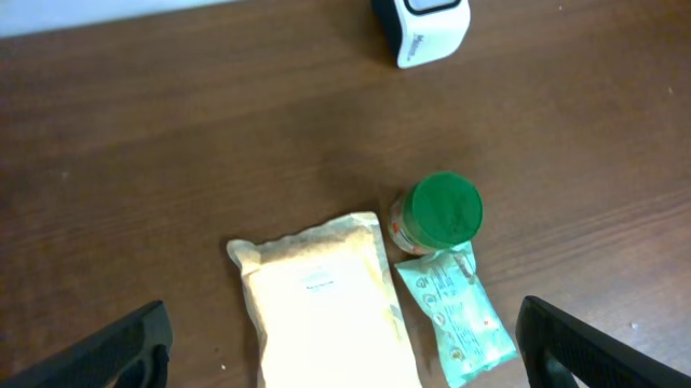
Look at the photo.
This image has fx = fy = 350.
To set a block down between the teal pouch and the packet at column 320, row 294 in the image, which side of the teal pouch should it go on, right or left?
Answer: left
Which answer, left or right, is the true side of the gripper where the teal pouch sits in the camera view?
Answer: right
